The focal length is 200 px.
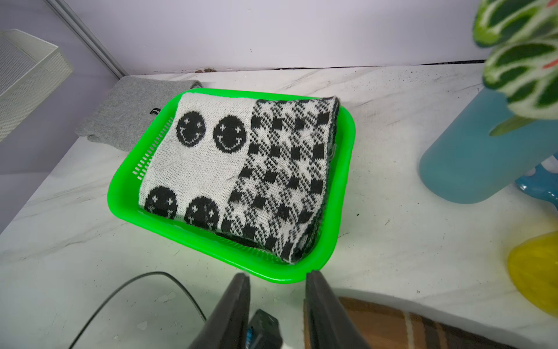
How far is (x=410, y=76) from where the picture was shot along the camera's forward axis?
448mm

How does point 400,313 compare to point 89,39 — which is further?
point 89,39

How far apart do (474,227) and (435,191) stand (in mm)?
65

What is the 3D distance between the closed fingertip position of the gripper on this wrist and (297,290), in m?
0.231

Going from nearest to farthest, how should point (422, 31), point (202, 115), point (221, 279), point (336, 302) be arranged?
point (336, 302) → point (221, 279) → point (202, 115) → point (422, 31)

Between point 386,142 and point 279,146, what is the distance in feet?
0.722

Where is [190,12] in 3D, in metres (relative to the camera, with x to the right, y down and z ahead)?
(-0.205, -0.358, 0.468)

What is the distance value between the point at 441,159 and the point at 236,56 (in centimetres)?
51.3

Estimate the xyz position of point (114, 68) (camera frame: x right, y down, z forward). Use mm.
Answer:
(-540, -324, 654)

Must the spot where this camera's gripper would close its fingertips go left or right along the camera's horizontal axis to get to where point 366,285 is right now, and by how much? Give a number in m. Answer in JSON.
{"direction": "right", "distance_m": 0.128}

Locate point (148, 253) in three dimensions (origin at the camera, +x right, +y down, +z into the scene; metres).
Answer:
(-0.239, 0.141, 0.367)

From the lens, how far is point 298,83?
0.511m

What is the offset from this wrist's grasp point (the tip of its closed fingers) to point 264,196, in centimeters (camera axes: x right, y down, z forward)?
(-1.8, -1.7, 19.7)

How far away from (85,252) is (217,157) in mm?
336

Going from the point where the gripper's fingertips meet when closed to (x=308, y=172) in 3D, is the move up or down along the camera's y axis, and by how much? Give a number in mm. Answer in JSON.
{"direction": "up", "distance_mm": 50}

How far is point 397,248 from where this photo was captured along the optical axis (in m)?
0.291

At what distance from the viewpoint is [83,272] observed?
14.70 inches

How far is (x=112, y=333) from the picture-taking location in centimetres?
31.2

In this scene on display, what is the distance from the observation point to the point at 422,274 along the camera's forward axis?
0.271 meters

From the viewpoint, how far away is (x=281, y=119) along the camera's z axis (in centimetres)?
30.7

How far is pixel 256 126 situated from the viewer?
32.4cm

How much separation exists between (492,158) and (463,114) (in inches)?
2.19

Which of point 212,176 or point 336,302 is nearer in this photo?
point 336,302

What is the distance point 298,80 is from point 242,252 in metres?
0.430

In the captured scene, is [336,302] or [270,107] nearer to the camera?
[336,302]

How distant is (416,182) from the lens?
331mm

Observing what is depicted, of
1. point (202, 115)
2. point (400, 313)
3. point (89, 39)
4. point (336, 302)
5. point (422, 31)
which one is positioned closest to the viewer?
point (336, 302)
